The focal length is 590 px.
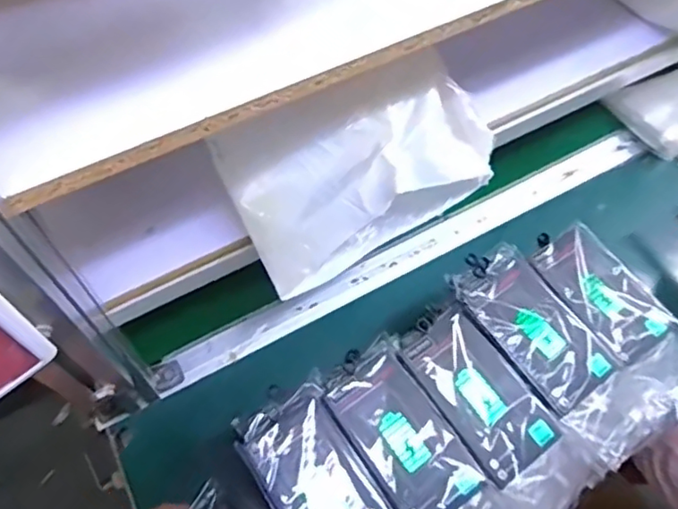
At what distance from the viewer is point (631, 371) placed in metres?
0.641

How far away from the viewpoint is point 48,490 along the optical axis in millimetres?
1139

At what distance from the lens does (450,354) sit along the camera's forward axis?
22.95 inches

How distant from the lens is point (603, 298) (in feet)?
2.149

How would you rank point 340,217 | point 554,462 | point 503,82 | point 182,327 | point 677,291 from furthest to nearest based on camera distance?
point 677,291 > point 182,327 > point 503,82 > point 554,462 > point 340,217

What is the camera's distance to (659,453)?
0.911m

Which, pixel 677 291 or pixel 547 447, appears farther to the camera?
pixel 677 291

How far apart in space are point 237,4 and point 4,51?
0.441 ft

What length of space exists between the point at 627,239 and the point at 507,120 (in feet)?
1.069

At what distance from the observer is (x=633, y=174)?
0.903 m

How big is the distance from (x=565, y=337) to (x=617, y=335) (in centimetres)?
7.3

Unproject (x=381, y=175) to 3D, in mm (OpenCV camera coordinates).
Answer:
(31, -63, 454)

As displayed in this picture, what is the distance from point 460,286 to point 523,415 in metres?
0.127

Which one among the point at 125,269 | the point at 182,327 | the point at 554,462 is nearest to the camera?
the point at 125,269

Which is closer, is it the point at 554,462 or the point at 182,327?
the point at 554,462

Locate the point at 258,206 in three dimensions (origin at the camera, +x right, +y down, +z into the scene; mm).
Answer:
(-71, -44, 498)

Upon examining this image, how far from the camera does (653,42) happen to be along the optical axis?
69.4cm

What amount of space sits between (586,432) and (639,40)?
1.425 ft

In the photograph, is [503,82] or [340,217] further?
[503,82]

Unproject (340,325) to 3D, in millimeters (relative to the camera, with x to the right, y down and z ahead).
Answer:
(-3, 86, 791)

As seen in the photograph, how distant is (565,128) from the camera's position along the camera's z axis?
90.9 centimetres

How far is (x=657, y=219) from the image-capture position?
88.4cm

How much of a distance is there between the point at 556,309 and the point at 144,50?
1.542ft
